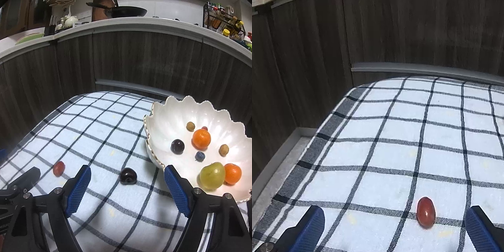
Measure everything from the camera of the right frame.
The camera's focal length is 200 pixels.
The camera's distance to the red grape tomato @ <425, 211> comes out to 6.9 inches.
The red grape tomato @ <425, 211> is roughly 0.7 inches across.
